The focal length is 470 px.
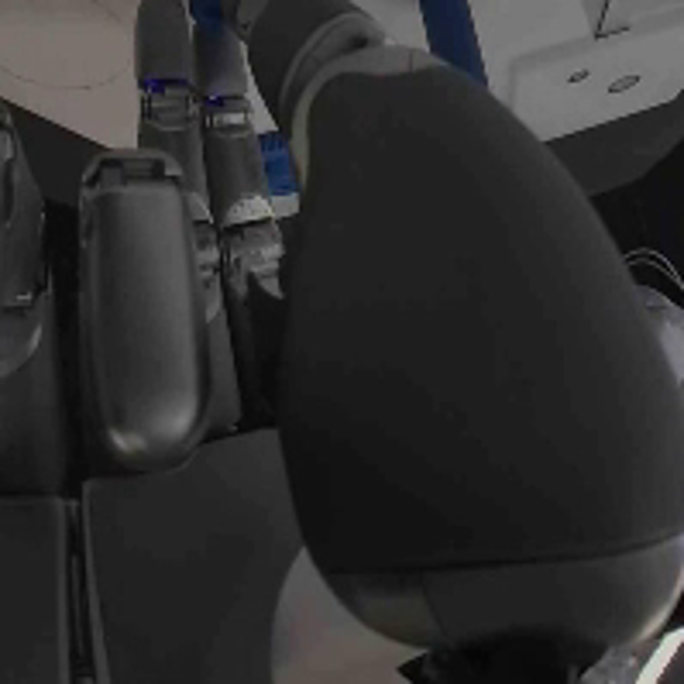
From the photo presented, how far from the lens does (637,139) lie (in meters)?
0.419

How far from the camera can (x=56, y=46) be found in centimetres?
13.5

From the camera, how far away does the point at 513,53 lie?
0.199 m

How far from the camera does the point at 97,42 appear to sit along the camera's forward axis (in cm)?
13.9

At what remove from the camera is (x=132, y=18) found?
0.131m

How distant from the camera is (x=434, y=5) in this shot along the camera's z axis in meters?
0.118

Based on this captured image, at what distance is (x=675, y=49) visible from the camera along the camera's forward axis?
0.714ft

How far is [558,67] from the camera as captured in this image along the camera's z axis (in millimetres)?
209
